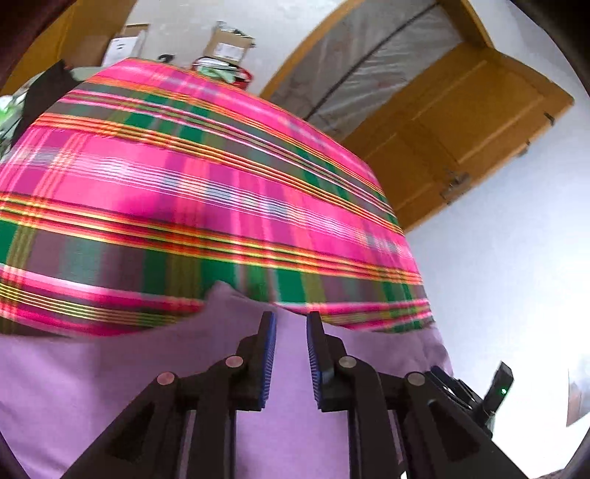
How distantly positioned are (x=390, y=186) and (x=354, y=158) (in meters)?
0.69

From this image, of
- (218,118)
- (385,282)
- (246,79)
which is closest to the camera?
(218,118)

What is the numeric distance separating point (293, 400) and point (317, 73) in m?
1.69

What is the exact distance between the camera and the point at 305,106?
138.5 cm

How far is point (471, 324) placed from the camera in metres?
0.85

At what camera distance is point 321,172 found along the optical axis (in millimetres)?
407

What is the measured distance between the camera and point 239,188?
9.82 inches

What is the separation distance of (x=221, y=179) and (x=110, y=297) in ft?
0.57

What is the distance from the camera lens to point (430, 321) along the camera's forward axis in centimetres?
41.5

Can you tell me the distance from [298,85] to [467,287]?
1628 millimetres

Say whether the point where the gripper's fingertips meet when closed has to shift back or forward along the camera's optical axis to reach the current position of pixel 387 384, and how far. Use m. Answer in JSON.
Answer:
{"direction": "back", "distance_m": 0.060}

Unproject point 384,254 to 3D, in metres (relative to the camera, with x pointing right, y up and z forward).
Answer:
(0.175, 0.009, 0.405)

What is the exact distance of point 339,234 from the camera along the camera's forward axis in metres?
0.33

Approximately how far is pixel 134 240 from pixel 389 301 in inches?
13.84

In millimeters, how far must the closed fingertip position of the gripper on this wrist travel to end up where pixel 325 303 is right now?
125

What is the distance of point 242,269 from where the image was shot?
0.669 ft

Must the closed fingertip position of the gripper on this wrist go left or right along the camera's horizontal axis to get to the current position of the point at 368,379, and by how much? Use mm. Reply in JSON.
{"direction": "right", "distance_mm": 27}

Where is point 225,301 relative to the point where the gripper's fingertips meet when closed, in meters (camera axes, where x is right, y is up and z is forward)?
(-0.048, 0.003, 0.027)

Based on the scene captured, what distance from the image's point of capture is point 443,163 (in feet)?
2.92

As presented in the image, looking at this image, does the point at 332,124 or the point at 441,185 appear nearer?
the point at 441,185

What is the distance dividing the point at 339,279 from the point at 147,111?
35.0cm

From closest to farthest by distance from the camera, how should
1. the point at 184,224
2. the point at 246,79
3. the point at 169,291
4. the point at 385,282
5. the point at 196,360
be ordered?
the point at 196,360 < the point at 169,291 < the point at 184,224 < the point at 385,282 < the point at 246,79

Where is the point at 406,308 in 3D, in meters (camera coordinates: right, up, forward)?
(0.207, -0.090, 0.366)

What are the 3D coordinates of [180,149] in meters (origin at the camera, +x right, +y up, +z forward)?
(-0.131, 0.128, 0.219)

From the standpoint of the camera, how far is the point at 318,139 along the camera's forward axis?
0.50 m

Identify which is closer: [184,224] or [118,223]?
[118,223]

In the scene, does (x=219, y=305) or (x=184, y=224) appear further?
(x=184, y=224)
